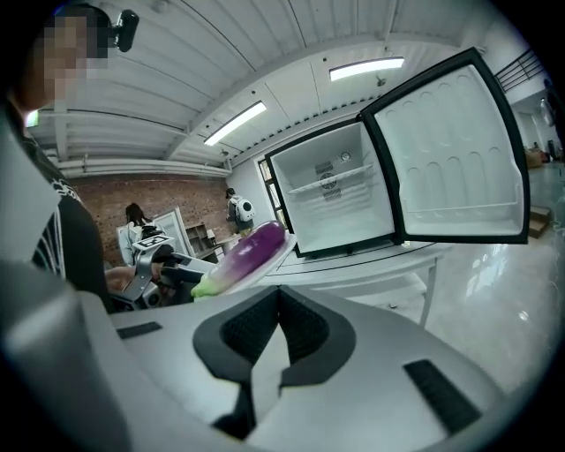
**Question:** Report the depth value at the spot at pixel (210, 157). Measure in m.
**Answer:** Estimated at 3.036 meters.

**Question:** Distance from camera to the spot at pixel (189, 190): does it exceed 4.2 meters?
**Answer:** no

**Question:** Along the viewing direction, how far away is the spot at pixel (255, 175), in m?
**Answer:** That's 3.540 meters.

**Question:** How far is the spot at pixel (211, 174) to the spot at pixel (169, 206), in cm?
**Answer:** They're about 147.2 centimeters apart.

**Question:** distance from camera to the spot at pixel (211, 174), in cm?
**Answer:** It's about 325.0 centimeters away.

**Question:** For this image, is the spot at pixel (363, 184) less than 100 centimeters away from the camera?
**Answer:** yes

